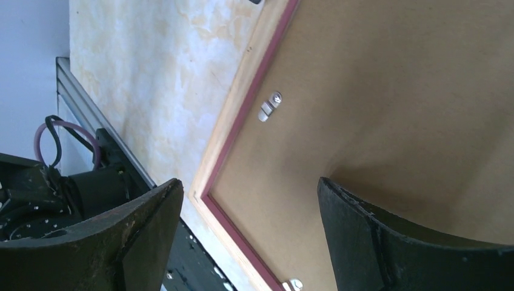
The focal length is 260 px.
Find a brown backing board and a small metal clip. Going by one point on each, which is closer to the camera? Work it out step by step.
Brown backing board: at (391, 73), depth ≈ 12.0 cm
Small metal clip: at (272, 103), depth ≈ 16.7 cm
Comparison: 12.0 < 16.7
Answer: brown backing board
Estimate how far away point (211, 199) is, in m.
0.22
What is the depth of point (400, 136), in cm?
12.3
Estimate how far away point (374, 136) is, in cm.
13.0
